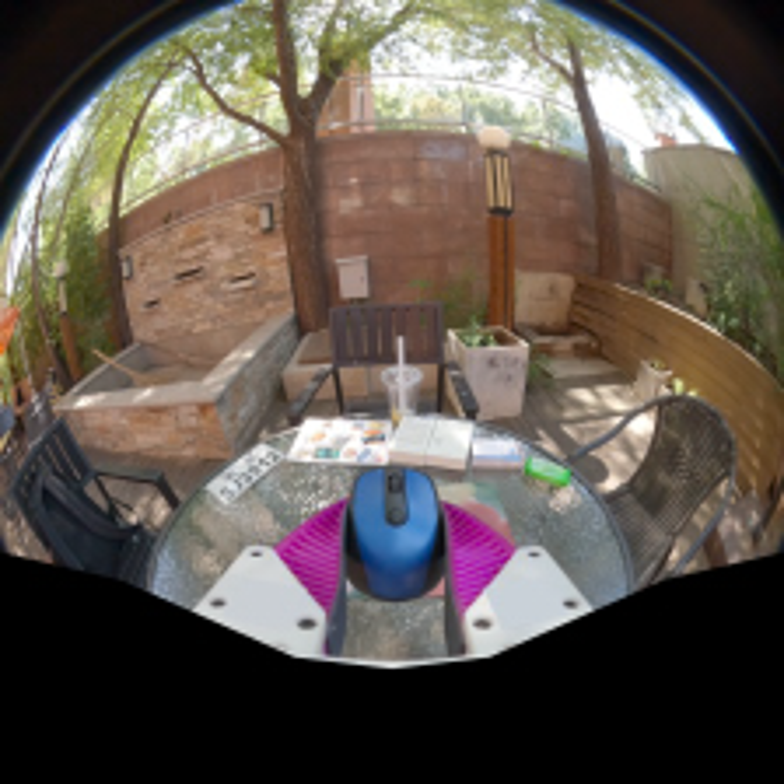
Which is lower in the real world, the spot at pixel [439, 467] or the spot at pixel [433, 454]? The spot at pixel [439, 467] is lower.
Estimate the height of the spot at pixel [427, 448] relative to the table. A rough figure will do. It's 1 in up.
